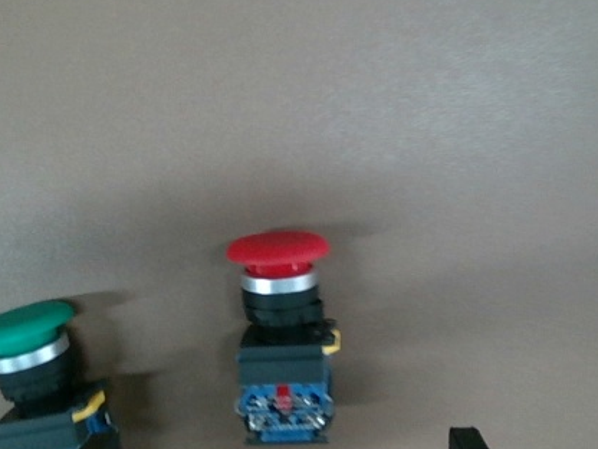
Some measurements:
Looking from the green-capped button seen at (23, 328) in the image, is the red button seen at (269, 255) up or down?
up
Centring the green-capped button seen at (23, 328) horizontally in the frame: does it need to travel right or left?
right
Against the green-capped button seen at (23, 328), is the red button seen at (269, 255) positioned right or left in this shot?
right
